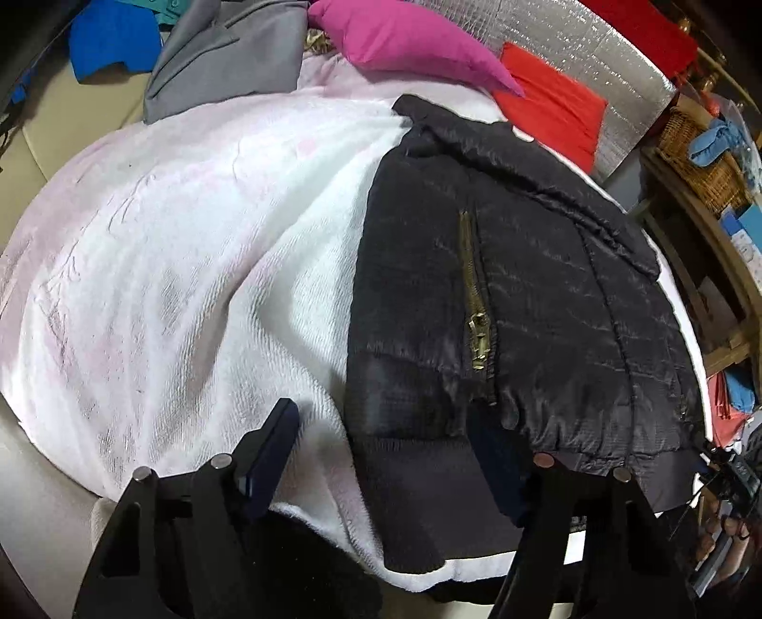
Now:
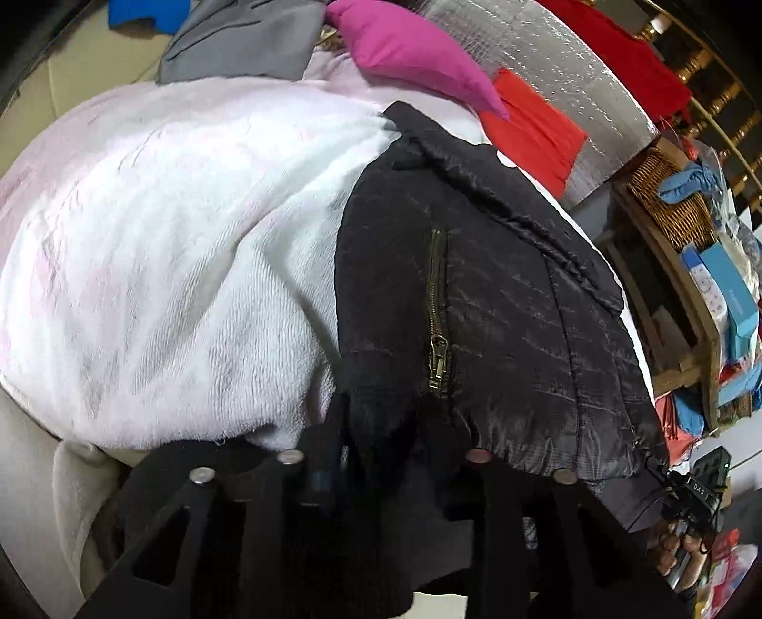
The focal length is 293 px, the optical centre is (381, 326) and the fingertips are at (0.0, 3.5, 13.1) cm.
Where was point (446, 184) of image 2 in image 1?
[468, 167]
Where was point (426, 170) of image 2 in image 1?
[443, 156]
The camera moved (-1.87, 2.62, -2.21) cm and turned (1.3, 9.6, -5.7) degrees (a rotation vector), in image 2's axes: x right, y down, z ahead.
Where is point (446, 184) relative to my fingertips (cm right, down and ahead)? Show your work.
Same point in image 1: (468, 167)
Lens distortion: too large to triangulate
Depth ≈ 28.0 cm
Right of the camera ≈ 7.0 cm
Down from the camera ≈ -15.1 cm
Offset = (right, down, depth) − fingertips = (7.0, -15.1, 28.0) − (0.0, 3.5, 13.1) = (7.0, -18.6, 14.9) cm
Between the fingers? no
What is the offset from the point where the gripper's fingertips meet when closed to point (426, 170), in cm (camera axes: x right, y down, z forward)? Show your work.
Same point in image 1: (443, 156)
Lens distortion: too large to triangulate
Depth ≈ 27.2 cm
Right of the camera ≈ 4.7 cm
Down from the camera ≈ -16.3 cm
Offset = (right, down, depth) − fingertips = (4.7, -16.3, 27.2) − (0.0, 3.5, 13.1) = (4.7, -19.8, 14.1) cm
Between the fingers? no
